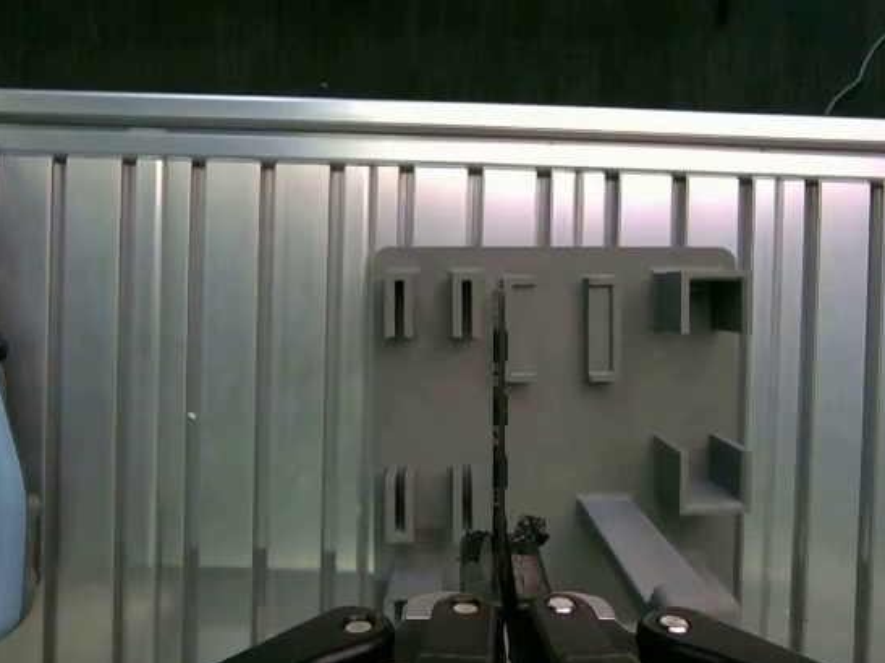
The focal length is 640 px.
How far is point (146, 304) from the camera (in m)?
0.36
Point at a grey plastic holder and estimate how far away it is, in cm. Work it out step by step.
Location: (626, 456)
Endpoints: (374, 434), (740, 434)
Size in the image = 740 - 374 = 366 px
Physical size ≈ 20.9 cm
Distance from the camera = focal length * physical size / size in the image = 640 * 20.9 / 366 = 36.5 cm
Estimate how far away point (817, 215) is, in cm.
37.5
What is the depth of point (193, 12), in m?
1.15
